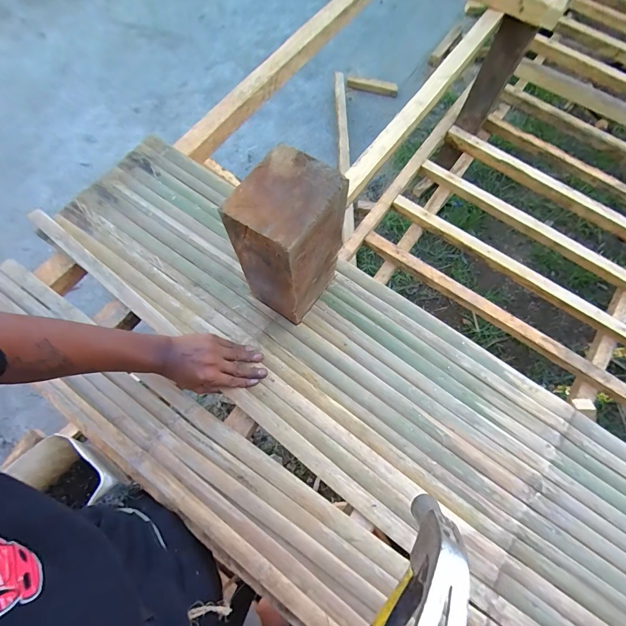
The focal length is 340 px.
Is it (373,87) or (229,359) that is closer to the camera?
(229,359)

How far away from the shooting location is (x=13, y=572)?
205 mm

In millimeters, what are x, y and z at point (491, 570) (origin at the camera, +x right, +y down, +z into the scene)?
(241, 349, 458)

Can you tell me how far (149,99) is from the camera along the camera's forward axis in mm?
1773

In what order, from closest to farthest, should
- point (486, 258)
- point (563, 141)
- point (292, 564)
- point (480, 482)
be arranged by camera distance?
point (292, 564) < point (480, 482) < point (486, 258) < point (563, 141)

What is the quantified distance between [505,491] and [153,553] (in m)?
0.478

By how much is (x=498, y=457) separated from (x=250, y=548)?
0.379m

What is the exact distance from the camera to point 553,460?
1.671 ft

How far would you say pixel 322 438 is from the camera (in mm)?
507

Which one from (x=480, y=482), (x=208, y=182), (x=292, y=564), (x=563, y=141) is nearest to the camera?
(x=292, y=564)

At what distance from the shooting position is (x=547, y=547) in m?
0.471

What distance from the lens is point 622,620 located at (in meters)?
0.447

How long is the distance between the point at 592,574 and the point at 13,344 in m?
0.772

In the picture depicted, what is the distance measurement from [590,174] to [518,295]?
20.19 inches

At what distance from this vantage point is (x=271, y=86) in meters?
0.773

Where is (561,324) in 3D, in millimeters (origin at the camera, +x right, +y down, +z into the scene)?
(1061, 47, 1446)

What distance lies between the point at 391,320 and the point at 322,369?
0.481ft

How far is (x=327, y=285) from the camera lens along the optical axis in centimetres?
58.5

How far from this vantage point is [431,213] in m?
1.219

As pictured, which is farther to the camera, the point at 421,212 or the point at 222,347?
the point at 421,212

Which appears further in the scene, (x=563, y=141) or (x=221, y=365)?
(x=563, y=141)

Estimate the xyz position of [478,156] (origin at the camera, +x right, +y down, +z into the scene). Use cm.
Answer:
(65.2, -61.5, 133.2)

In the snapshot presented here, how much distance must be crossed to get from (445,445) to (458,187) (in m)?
1.041
